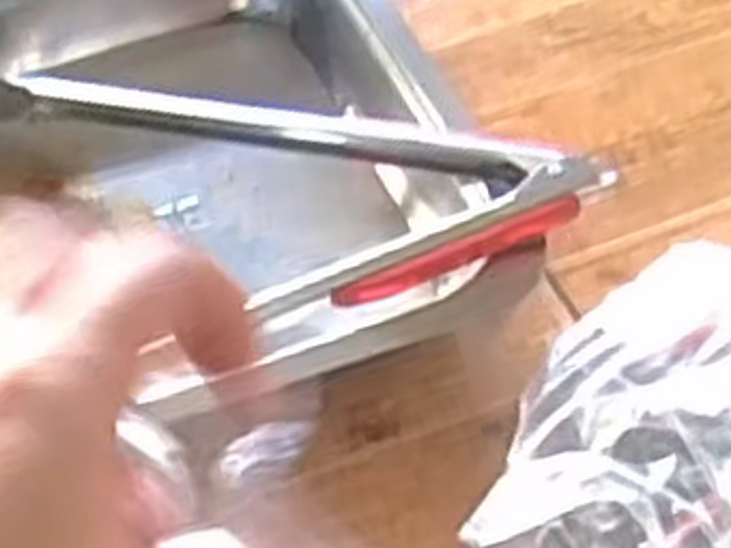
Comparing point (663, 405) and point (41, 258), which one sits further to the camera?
point (41, 258)

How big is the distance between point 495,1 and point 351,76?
116mm

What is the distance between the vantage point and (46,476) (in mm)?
210

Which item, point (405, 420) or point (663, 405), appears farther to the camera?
point (405, 420)

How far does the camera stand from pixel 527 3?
2.510ft

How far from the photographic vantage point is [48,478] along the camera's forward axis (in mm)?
211

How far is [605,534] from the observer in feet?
1.714

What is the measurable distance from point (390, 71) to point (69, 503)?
473mm

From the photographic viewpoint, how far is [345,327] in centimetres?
57.8

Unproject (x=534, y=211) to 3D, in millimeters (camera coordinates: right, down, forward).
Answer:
(66, -25, 574)

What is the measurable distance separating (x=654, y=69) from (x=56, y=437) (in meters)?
0.568

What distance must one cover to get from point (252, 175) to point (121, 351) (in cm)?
45.0

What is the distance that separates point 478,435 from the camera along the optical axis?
0.587 metres

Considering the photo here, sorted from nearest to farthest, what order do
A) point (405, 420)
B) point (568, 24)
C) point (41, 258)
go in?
point (405, 420), point (41, 258), point (568, 24)

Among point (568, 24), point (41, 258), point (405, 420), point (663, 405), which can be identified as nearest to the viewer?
point (663, 405)

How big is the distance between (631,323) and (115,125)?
0.852ft

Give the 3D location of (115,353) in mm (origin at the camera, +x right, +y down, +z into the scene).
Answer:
(-40, 13, 226)

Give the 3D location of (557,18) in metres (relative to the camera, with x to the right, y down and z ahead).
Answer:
(0.100, -0.135, 0.757)

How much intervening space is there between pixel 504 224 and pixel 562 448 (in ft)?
0.311

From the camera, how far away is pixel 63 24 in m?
0.713

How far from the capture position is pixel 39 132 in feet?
2.229

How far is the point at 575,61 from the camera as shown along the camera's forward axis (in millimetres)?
735
